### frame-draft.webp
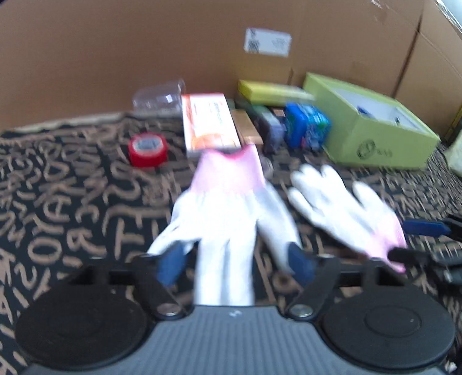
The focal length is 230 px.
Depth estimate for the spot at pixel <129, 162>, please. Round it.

From the lens, the spot at pixel <129, 162> is about 0.25 meters away.

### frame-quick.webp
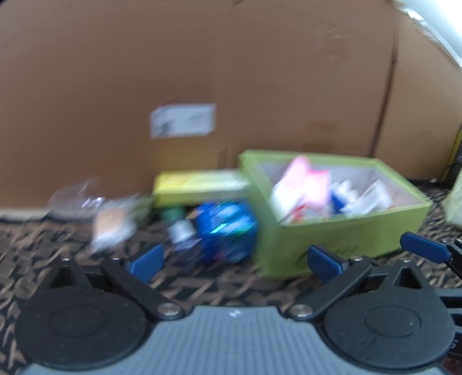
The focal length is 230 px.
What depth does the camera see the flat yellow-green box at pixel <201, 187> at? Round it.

The depth of the flat yellow-green box at pixel <201, 187> is 0.28 meters.

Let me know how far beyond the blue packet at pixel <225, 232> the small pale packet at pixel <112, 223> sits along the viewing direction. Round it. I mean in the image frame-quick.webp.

Compared with the blue packet at pixel <225, 232>, the small pale packet at pixel <112, 223> is farther from the lens by 0.04 meters.

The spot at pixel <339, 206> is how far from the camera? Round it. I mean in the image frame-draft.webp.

Along the camera's viewing axis, the spot at pixel <339, 206> is 0.22 meters out.

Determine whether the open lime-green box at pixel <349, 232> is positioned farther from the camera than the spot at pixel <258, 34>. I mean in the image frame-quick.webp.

no

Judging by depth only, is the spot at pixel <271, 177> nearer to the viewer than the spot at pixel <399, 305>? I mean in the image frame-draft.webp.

no

